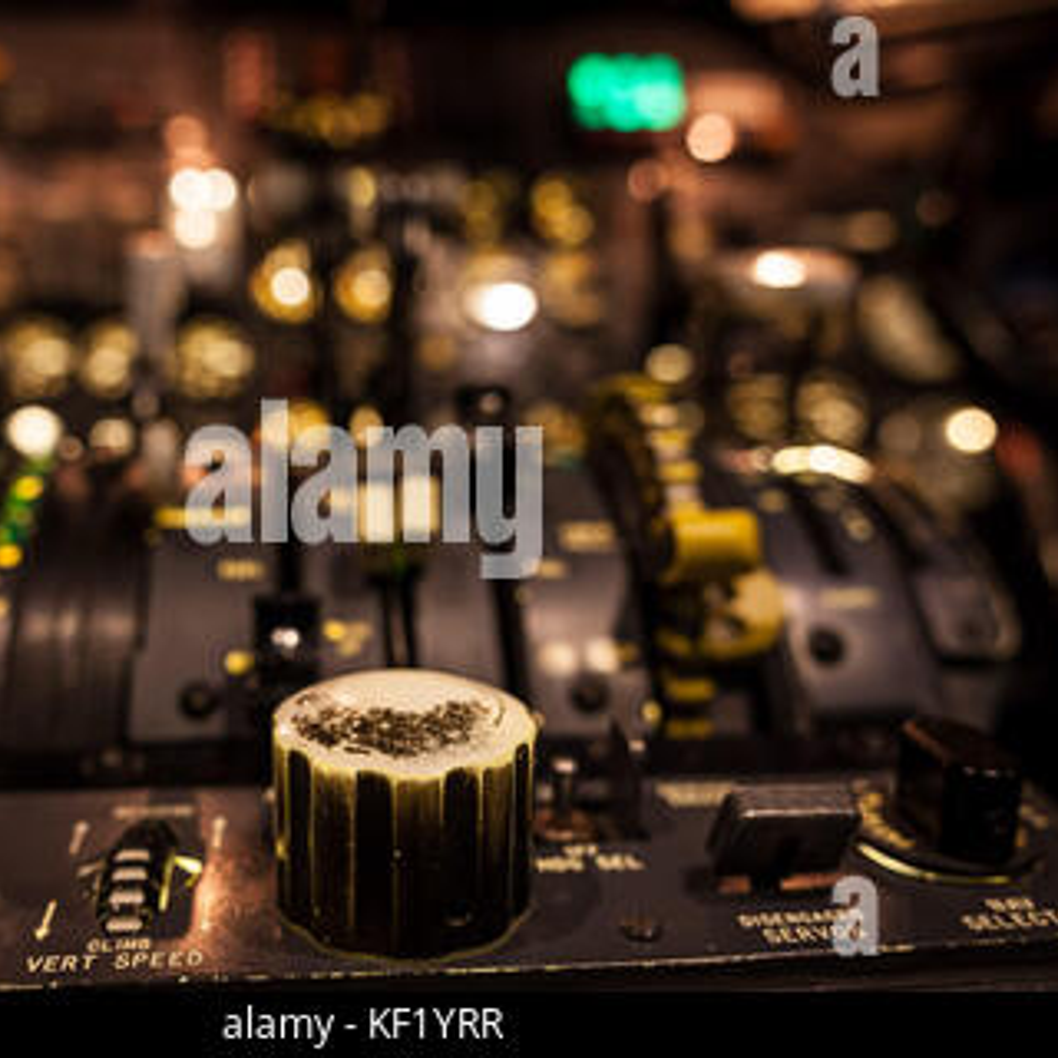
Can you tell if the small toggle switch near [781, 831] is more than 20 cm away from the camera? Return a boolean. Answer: true
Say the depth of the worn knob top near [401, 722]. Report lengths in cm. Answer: Somewhere near 25.1 cm.
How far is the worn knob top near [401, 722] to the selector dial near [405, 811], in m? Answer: Roughly 0.019 m in a straight line.
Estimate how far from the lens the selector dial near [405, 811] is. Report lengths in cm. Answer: 23.6 cm from the camera.
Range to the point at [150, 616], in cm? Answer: Roughly 32.0 cm.
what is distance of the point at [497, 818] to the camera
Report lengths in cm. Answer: 24.2 cm, roughly.
